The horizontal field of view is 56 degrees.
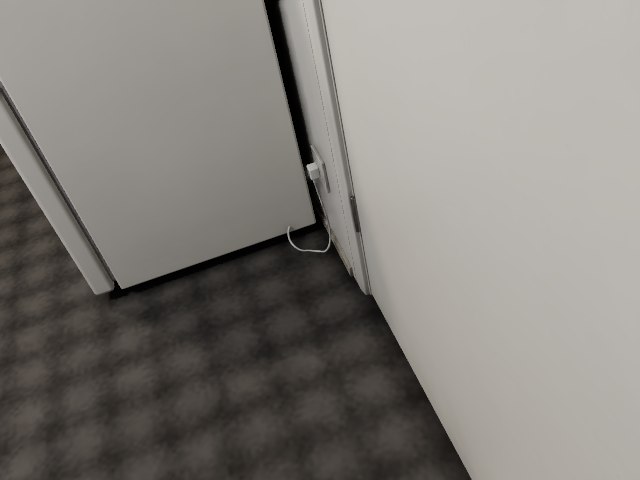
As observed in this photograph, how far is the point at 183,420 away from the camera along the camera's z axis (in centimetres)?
123.8

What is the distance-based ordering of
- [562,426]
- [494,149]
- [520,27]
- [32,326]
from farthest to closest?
[32,326] → [562,426] → [494,149] → [520,27]

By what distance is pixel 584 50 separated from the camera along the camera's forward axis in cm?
36.5

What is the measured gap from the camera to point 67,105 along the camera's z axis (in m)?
1.185

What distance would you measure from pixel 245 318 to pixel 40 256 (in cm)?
70.6

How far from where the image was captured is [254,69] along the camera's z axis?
4.119ft

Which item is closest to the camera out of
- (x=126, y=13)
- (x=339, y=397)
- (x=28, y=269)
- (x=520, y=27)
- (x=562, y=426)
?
(x=520, y=27)

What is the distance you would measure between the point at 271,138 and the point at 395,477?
754mm

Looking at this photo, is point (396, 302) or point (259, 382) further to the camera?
point (259, 382)

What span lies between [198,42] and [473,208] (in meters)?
0.776

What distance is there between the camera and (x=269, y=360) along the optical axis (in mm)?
1312

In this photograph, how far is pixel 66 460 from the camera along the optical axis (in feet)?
3.993

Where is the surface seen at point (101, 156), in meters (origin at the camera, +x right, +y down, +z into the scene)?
(-0.458, -0.175, 1.271)

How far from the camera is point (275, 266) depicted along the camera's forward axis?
1.525 metres

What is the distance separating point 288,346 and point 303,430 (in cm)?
21.0

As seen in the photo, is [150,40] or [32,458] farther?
[32,458]

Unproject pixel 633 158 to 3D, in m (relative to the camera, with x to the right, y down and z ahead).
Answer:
(0.183, -0.048, 0.355)

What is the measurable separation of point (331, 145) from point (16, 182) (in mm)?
1363

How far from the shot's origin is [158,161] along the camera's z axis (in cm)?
131.8

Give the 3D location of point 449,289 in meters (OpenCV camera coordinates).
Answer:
(0.170, 0.065, 0.794)

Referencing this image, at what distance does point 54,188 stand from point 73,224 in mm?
100

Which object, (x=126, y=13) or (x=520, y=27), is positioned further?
(x=126, y=13)

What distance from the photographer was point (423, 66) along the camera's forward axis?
24.49 inches
